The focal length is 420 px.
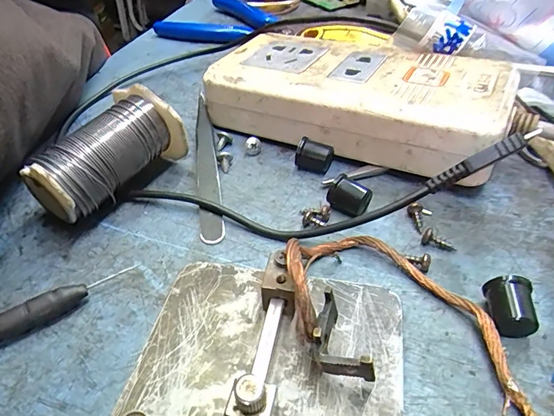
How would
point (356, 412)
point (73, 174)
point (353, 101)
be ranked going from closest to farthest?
point (356, 412)
point (73, 174)
point (353, 101)

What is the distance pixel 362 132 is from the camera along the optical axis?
0.187 metres

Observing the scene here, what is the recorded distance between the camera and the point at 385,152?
0.188m

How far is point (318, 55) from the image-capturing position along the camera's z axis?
21.8cm

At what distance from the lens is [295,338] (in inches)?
5.22

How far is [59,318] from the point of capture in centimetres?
14.7

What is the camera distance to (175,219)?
0.601 ft

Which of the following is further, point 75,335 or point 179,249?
point 179,249

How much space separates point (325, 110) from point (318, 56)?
0.043m

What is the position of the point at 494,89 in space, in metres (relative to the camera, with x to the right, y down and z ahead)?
(0.091, -0.050, 0.176)

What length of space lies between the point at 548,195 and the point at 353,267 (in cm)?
9.6

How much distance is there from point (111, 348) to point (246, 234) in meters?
0.066

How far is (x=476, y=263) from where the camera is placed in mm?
158

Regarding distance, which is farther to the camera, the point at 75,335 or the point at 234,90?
the point at 234,90

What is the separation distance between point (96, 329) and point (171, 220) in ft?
0.182

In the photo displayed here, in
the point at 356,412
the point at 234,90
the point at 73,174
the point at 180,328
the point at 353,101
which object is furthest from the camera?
the point at 234,90

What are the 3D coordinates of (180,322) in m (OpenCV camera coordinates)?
(-0.032, 0.038, 0.139)

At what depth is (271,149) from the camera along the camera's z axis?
21.9 cm

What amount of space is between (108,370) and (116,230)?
0.211 ft

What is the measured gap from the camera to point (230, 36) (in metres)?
0.318

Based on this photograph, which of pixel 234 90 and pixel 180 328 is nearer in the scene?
pixel 180 328

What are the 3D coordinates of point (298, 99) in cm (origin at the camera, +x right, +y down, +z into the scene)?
(1.0, -5.1, 19.6)

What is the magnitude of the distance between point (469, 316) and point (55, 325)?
141 millimetres
